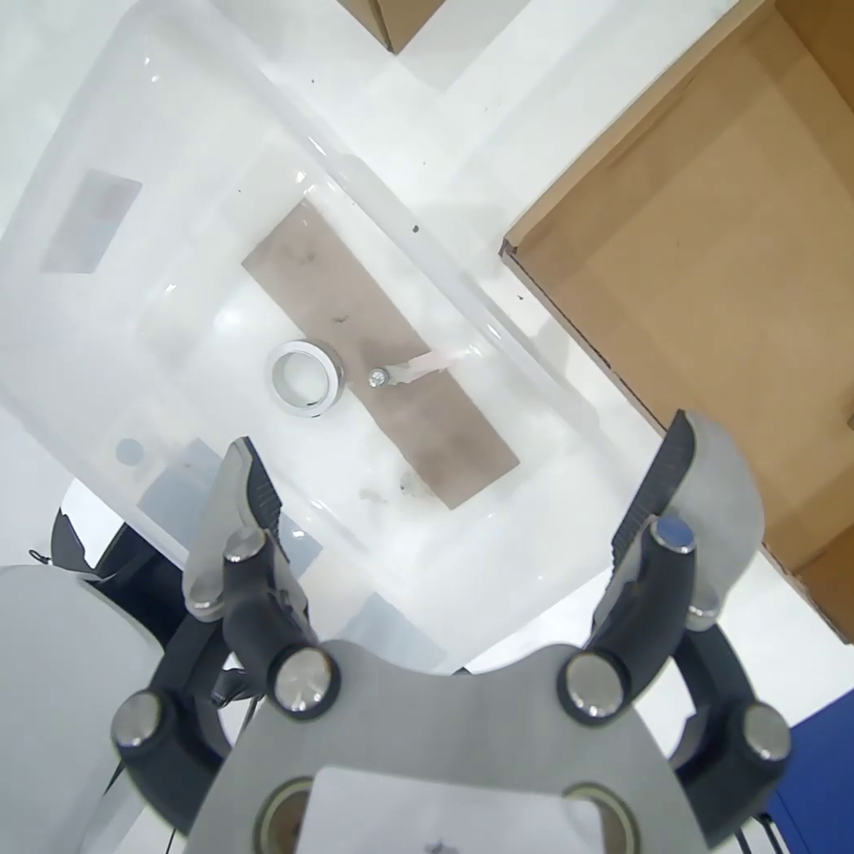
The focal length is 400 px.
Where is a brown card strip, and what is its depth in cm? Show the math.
Position in the image: (431, 428)
Endpoints: (273, 230), (486, 486)
Size in pixels = sqrt((486 - 273)^2 + (486 - 230)^2) = 333 px
Actual size ≈ 21.9 cm
Distance from the camera = focal length * actual size / size in pixels = 400 * 21.9 / 333 = 26.3 cm
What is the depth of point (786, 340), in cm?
23.7
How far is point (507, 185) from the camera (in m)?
0.228
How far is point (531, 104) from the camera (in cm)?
21.6
